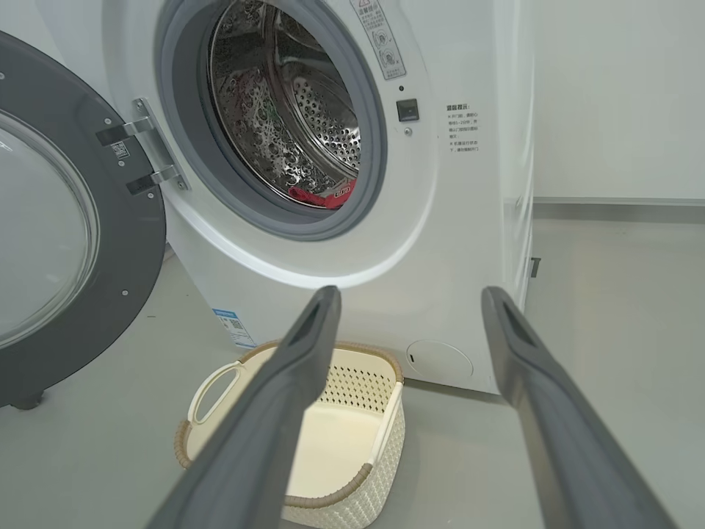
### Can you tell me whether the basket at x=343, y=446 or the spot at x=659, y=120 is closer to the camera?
The basket at x=343, y=446.

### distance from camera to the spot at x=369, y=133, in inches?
16.3 in.

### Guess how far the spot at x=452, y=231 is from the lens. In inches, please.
16.3 in.

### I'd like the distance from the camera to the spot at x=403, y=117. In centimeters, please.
39.0 cm.

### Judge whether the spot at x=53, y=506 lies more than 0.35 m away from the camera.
Yes.

